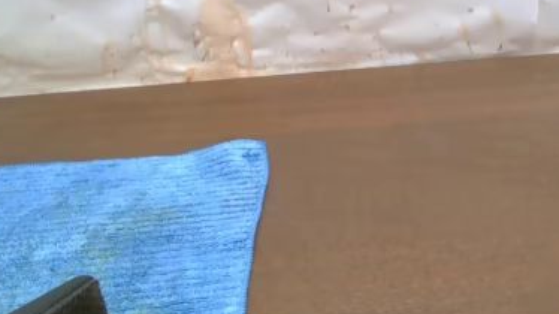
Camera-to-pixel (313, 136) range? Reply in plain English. The depth of pixel (313, 136) is 48 centimeters.
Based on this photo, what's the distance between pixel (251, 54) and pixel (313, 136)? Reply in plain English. The estimated distance from pixel (313, 136) to pixel (251, 54) is 19 centimeters.
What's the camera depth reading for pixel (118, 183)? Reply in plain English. The range from the camera to pixel (118, 183) is 44 centimeters.
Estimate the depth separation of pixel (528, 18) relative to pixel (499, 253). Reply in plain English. Relative to pixel (499, 253), pixel (528, 18) is further back by 24 centimeters.
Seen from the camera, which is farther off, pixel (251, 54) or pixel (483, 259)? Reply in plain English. Seen from the camera, of pixel (251, 54) and pixel (483, 259) the further one is pixel (251, 54).
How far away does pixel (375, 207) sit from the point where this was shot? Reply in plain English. Pixel (375, 207) has a depth from the camera of 38 centimeters.
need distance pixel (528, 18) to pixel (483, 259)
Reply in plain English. Straight-line distance, pixel (528, 18) to pixel (483, 259): 38 centimeters.
